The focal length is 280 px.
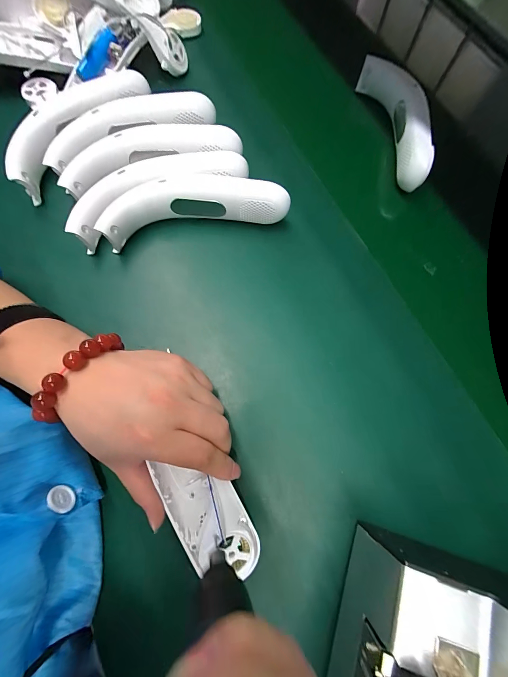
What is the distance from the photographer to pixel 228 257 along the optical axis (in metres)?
0.333

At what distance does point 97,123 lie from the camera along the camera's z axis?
317mm

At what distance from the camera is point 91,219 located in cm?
29.0

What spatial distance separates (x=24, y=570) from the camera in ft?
0.564

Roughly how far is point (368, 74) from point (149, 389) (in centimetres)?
50.8

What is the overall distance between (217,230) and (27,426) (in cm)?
25.8

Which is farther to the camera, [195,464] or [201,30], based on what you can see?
[201,30]

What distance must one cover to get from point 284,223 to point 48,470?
323mm

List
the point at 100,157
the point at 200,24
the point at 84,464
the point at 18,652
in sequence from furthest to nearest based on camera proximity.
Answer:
1. the point at 200,24
2. the point at 100,157
3. the point at 84,464
4. the point at 18,652

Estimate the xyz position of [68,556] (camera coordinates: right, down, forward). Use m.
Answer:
(-0.148, 0.174, 0.225)

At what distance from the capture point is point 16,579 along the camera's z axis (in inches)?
6.58

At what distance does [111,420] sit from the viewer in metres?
0.185

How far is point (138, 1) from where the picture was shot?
37.1 centimetres

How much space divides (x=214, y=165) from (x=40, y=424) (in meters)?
0.286

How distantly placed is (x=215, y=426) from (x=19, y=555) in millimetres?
139

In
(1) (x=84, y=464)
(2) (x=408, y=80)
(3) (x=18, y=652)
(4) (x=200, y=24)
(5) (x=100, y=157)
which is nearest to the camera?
(3) (x=18, y=652)

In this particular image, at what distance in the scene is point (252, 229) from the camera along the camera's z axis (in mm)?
331

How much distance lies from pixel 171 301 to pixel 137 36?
13.24 inches

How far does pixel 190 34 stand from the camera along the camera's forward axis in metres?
0.424

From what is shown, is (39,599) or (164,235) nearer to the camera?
(39,599)

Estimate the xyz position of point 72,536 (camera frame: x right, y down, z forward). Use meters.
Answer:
(-0.143, 0.156, 0.223)

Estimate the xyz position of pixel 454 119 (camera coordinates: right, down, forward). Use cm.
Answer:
(32.6, -35.6, 45.8)

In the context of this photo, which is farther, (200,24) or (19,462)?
(200,24)
